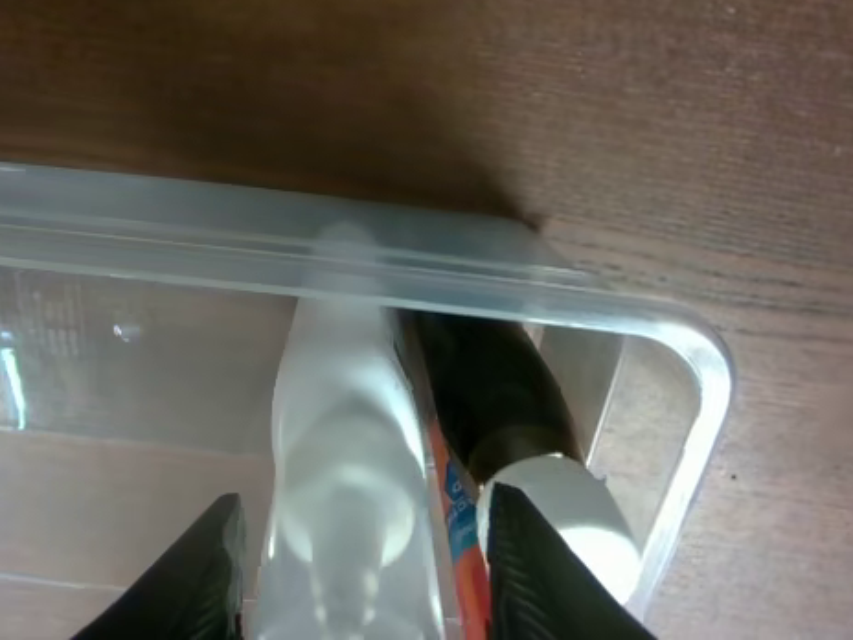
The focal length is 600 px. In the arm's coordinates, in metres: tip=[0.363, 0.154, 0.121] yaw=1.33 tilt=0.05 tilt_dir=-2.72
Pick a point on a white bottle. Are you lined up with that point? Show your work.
White bottle: at (344, 460)
Where the gripper would land: (345, 474)
Offset right in the image ≈ 0.000 m
Offset up in the image ≈ 0.000 m
Image right, in the arm's axes = (cos(yaw), sin(yaw)) = (cos(1.33), sin(1.33)) = (0.238, 0.971)
Image up, in the arm's axes = (-sin(yaw), cos(yaw)) = (-0.971, 0.238)
Move = offset right · image right + offset up · image up = 0.000 · (0.238, 0.971) + 0.000 · (-0.971, 0.238) = (0.000, 0.000) m
Target = tip + move = (0.363, 0.154) + (0.000, 0.000) = (0.363, 0.154) m
Length of the move = √(0.000² + 0.000²) = 0.000 m
Lined up (within 0.02 m)? 0.000 < 0.02, so yes
